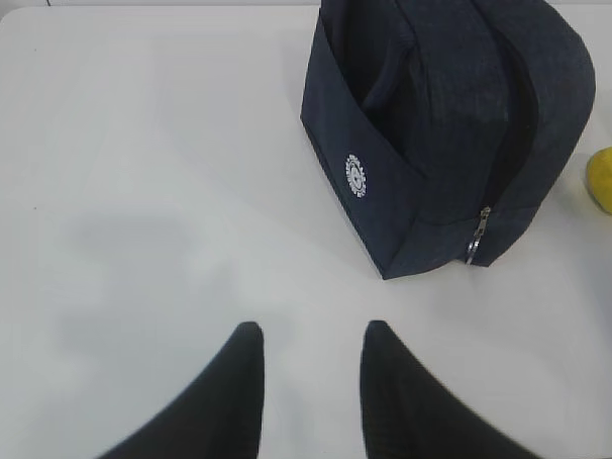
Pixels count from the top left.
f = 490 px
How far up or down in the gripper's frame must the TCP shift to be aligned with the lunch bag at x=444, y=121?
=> In the gripper frame, the vertical correction needed to align with the lunch bag at x=444, y=121 is 34 mm up.
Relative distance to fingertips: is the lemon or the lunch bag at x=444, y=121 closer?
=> Relative to the fingertips, the closer of the lemon and the lunch bag is the lunch bag.
